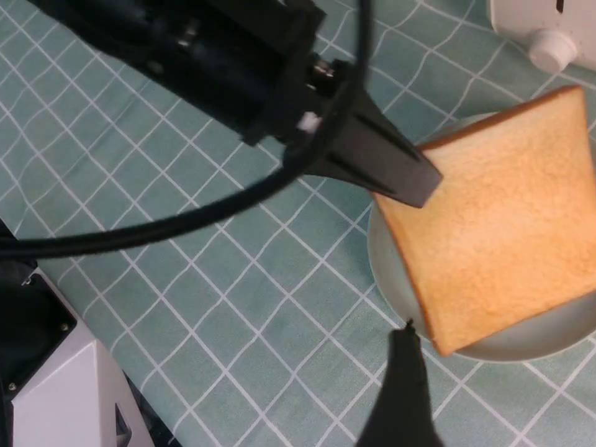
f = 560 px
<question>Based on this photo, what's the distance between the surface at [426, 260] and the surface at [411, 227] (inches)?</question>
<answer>0.9 inches</answer>
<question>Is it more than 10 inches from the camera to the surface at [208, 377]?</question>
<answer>yes</answer>
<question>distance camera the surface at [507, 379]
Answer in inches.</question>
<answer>14.7 inches</answer>
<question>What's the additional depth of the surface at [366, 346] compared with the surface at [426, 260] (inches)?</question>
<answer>3.1 inches</answer>
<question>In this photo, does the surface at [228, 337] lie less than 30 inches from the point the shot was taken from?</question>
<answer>yes</answer>
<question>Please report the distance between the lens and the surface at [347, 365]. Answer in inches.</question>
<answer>16.5 inches</answer>
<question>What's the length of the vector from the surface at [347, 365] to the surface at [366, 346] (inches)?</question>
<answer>0.8 inches</answer>
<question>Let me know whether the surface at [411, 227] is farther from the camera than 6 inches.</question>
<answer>yes</answer>
